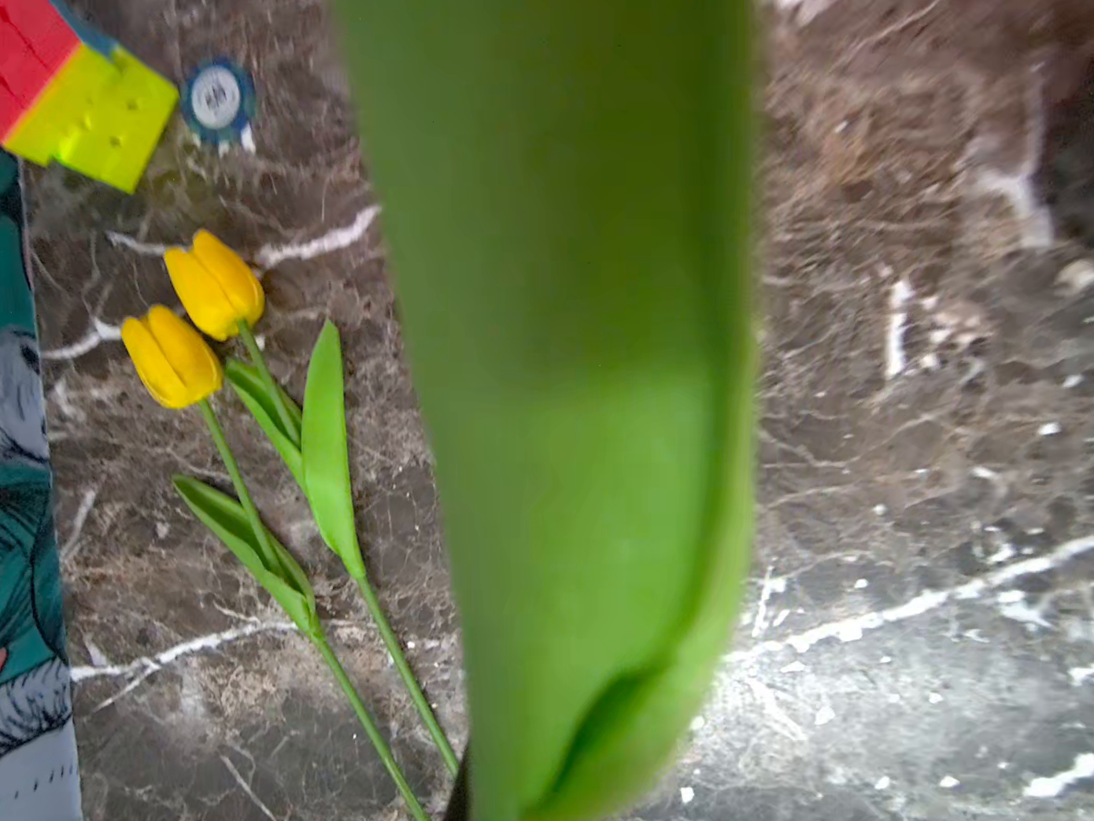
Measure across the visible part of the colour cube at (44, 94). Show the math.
True size ≈ 5.7 cm
Edge pixels: (3, 146), (91, 37)
Apparent size = √((91 − 3)² + (146 − 37)²) = 140 px
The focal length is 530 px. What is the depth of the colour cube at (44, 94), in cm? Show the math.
Depth = focal length × true size / apparent size = 530 × 5.7 / 140 = 21.6 cm
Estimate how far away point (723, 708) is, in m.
0.24
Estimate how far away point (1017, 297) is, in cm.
21.9
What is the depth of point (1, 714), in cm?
30.2
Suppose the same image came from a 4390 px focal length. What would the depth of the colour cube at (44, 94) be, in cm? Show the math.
Depth = focal length × true size / apparent size = 4390 × 5.7 / 140 = 178.7 cm
